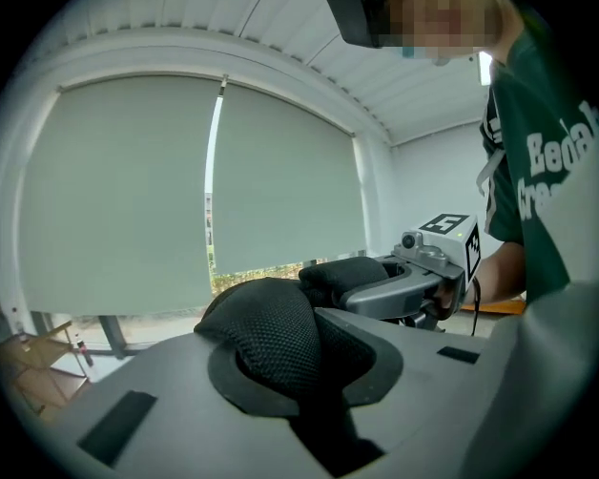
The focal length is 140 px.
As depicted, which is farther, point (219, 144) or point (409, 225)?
point (409, 225)

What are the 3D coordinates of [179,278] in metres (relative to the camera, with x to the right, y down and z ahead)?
(-0.768, 0.252, 0.758)

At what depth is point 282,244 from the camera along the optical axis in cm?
120.4

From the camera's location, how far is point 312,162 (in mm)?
1449

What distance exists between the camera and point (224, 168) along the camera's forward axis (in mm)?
940

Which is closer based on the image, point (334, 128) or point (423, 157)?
point (334, 128)

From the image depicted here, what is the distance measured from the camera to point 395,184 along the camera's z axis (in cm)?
241.4

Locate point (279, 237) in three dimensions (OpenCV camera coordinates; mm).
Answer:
(-163, -20, 1190)

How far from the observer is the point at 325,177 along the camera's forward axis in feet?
5.104

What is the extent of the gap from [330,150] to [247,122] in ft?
3.485

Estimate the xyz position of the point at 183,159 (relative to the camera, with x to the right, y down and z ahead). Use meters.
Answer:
(-0.811, -0.554, 0.768)

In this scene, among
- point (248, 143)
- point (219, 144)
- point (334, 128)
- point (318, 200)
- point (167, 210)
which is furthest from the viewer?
point (334, 128)

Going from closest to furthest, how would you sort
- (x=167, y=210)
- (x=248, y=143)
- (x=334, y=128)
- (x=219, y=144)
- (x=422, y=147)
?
(x=167, y=210), (x=219, y=144), (x=248, y=143), (x=334, y=128), (x=422, y=147)

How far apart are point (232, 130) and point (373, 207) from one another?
1.952 metres

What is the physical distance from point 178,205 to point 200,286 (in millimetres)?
555

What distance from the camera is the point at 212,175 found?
0.889m

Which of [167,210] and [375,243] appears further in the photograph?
[375,243]

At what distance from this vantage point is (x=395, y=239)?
2189mm

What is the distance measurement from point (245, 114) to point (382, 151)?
2.439m

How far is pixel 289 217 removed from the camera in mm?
1254

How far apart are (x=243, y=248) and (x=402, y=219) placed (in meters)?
2.892

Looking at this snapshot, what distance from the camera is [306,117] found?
144.4cm

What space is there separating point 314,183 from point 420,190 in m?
2.331
